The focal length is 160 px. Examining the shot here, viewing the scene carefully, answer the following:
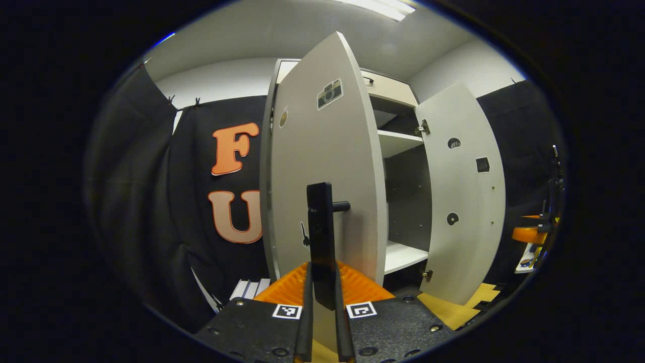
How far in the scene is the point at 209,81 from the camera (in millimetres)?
185
